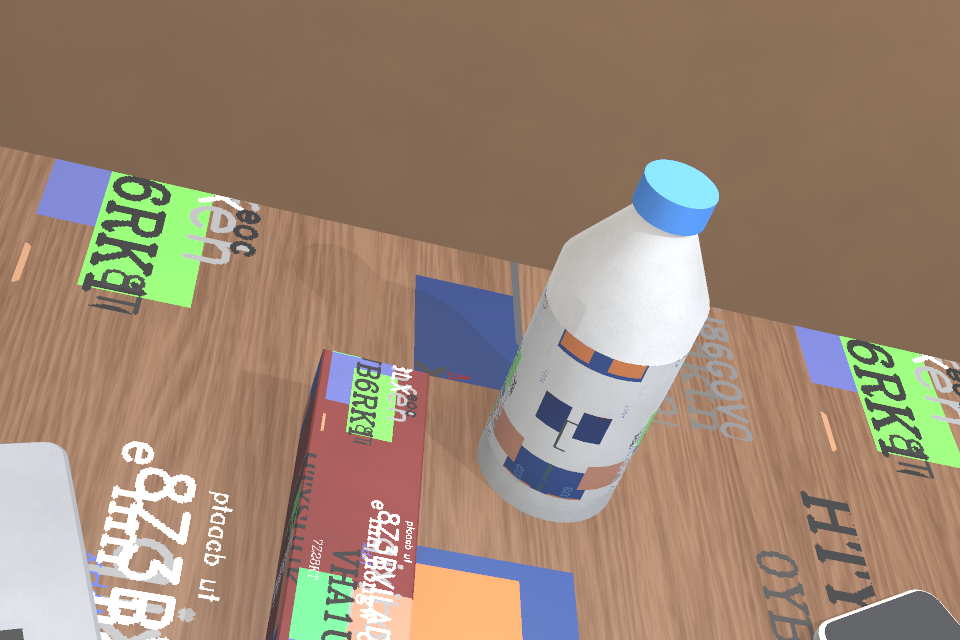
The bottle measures 6.1 cm across.
